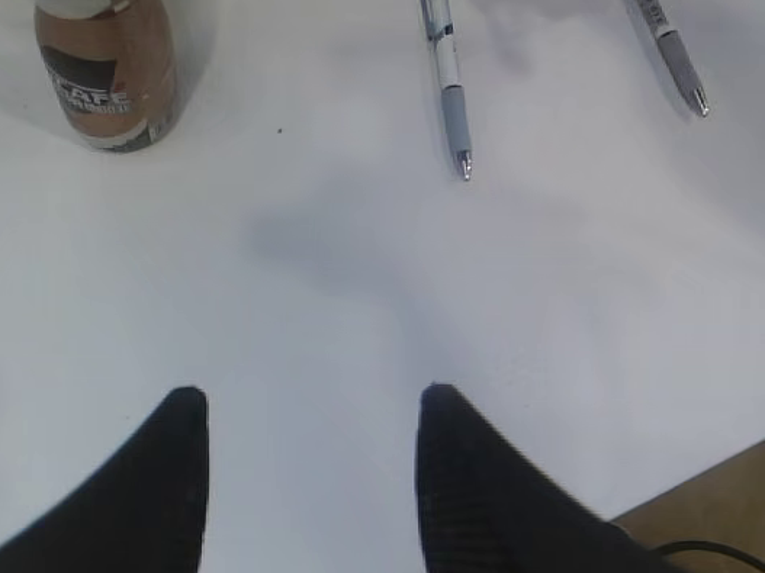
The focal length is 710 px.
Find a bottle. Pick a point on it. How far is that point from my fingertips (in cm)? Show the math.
Where the fingertips would meet: at (315, 437), depth ≈ 12.0 cm
Bottle: at (102, 19), depth ≈ 27.7 cm
Forward = object depth - fingertip depth = 27.7 - 12.0 = 15.7 cm
Right of the fingertips ≈ -7.9 cm
Down from the fingertips ≈ -12.1 cm
Total distance = √(forward² + right² + down²) = √(15.7² + (-7.9)² + (-12.1)²) = 21.3 cm
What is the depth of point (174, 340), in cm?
34.8
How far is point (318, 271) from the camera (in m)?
0.368
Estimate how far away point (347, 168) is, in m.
0.388
